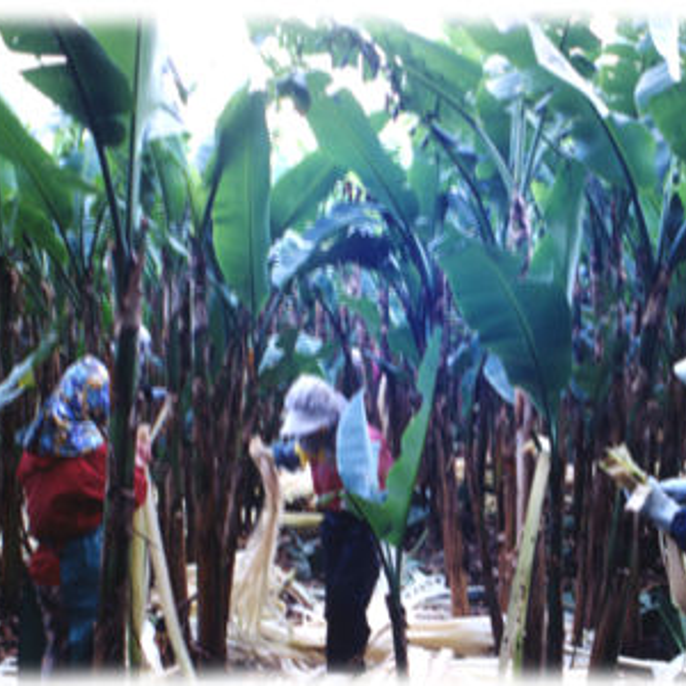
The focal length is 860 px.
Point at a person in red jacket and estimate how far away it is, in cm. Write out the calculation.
Position in the image: (69, 508)
Edge pixels: (62, 664), (76, 362)
Span in the image = √((76 - 62)² + (664 - 362)²) = 302 px
Actual span ≈ 106.0 cm
Depth = focal length × actual span / span in the image = 860 × 106.0 / 302 = 301.9 cm
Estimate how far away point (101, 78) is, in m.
2.240
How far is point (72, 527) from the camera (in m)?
3.063
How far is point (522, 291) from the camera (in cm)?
279.1
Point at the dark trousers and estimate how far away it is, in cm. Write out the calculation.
Position in the image: (348, 588)
Edge pixels: (346, 668), (348, 513)
Span in the image = √((348 - 346)² + (668 - 513)²) = 155 px
Actual span ≈ 68.2 cm
Depth = focal length × actual span / span in the image = 860 × 68.2 / 155 = 378.4 cm
